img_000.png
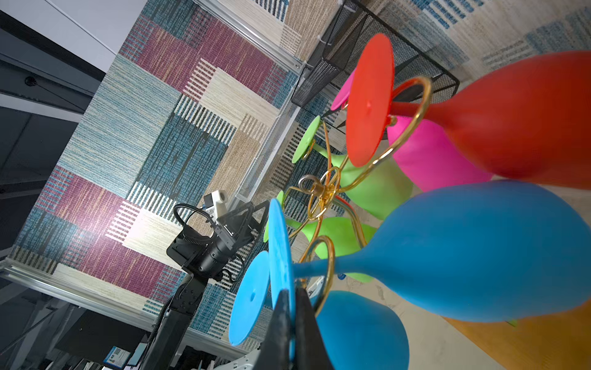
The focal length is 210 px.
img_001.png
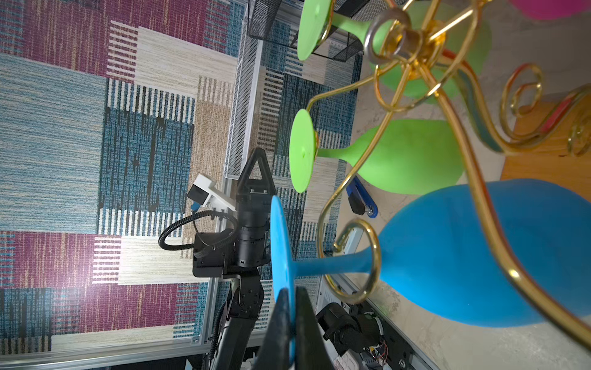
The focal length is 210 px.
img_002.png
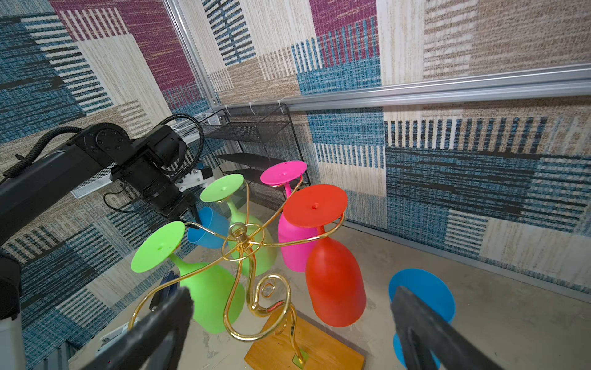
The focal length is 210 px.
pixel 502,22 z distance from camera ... 12 in
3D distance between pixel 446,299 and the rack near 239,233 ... 12 in
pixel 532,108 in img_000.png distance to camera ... 5 in
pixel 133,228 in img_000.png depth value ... 29 in
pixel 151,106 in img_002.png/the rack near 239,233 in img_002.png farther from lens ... pixel 151,106 in img_002.png
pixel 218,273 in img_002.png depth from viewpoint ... 13 in
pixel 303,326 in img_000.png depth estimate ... 3 in
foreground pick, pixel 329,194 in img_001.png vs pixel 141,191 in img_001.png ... pixel 141,191 in img_001.png
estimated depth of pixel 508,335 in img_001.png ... 12 in
